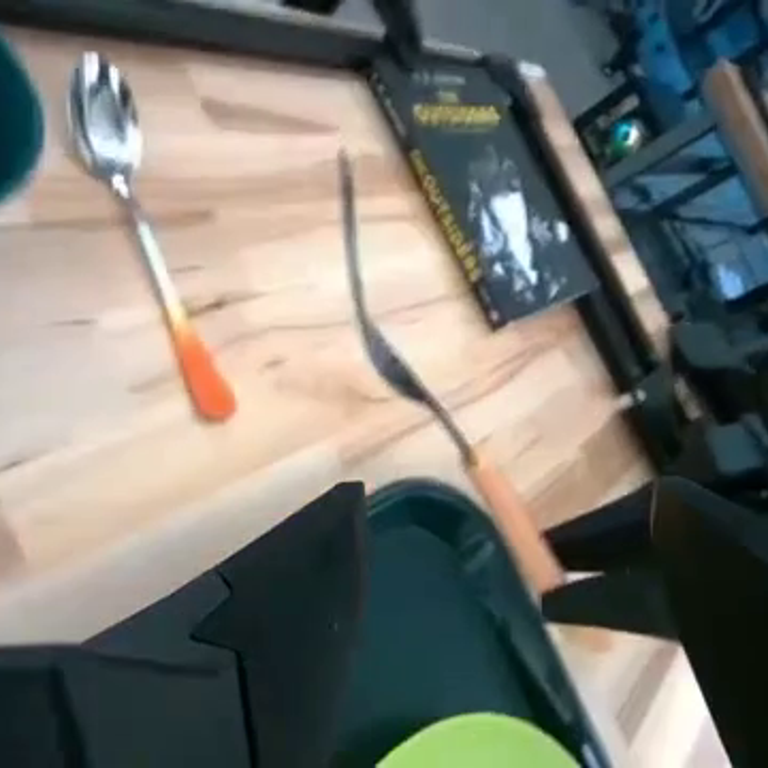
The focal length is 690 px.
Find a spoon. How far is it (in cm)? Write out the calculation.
Location: (105, 129)
Edges: (81, 56), (204, 417)
Apparent size = √((204 - 81)² + (417 - 56)²) = 381 px
Physical size ≈ 16.6 cm
Distance = focal length × physical size / apparent size = 690 × 16.6 / 381 = 30.1 cm
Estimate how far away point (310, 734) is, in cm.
7.7
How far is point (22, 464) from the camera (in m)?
0.246
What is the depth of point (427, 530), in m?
0.376
